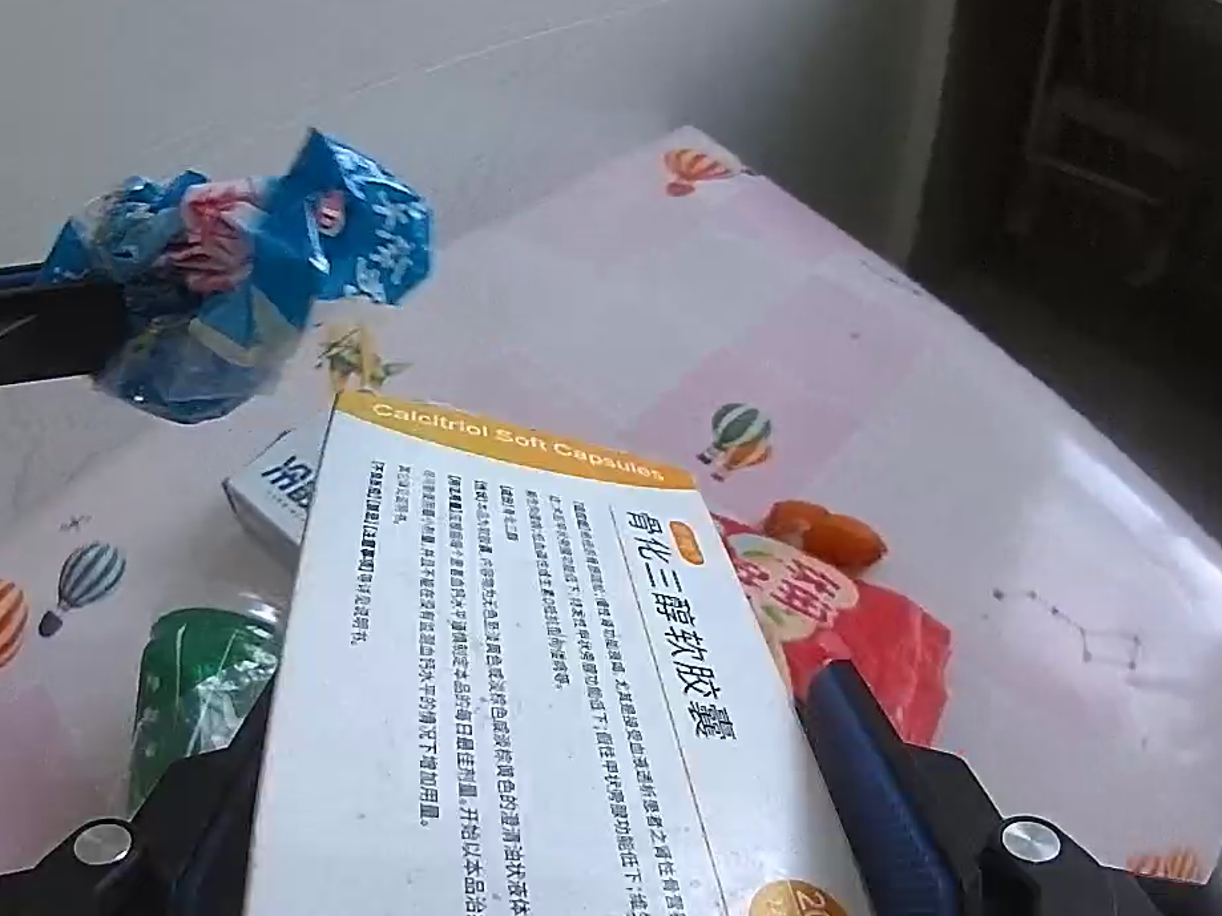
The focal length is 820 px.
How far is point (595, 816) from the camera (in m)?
0.09
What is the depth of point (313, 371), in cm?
48.2
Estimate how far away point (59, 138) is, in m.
0.34
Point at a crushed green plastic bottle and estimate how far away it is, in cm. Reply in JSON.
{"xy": [201, 680], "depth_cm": 26.3}
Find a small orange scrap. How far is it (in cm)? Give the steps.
Position in the image: (833, 532)
Opposite edges: (771, 507), (879, 561)
Size in pixels = √((879 - 771)² + (561 - 507)²) = 121 px
Real size ≈ 6.0 cm
Distance from the camera = focal length × real size / size in pixels = 820 × 6.0 / 121 = 40.7 cm
